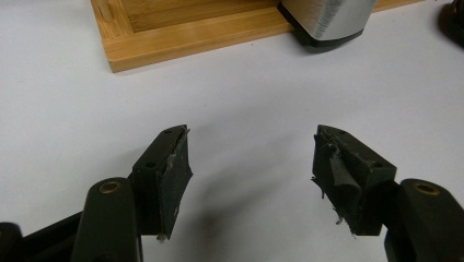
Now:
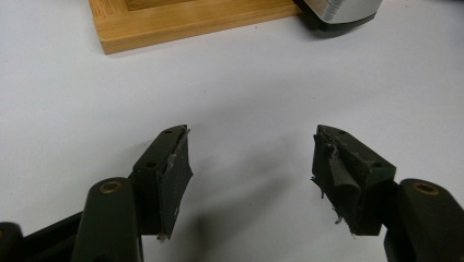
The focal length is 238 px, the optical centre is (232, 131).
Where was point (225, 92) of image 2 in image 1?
[224, 105]
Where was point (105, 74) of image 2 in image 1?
[113, 91]
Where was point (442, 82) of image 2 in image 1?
[427, 92]
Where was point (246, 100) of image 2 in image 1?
[243, 113]
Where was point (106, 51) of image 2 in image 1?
[114, 70]
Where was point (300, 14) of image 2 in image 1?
[293, 31]
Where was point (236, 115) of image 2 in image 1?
[234, 127]
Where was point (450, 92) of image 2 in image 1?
[435, 101]
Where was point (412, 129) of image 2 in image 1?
[399, 137]
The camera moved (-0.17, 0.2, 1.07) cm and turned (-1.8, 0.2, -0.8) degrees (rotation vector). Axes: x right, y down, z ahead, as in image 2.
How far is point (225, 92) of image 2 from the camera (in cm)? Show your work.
In image 1: (224, 105)
Lens distortion: small
Corrected for the turn = (224, 105) rotated by (1.8, -0.2, 0.8) degrees = (224, 97)
Shift in y = 97 − 92 = 5 px, too small to triangulate
Depth by eye ≈ 13.9 cm
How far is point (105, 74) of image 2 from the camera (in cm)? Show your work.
In image 1: (113, 91)
Lens distortion: small
Corrected for the turn = (113, 91) rotated by (1.8, -0.2, 0.8) degrees = (112, 82)
Shift in y = 82 − 74 = 8 px, too small to triangulate
Depth by eye ≈ 13.3 cm
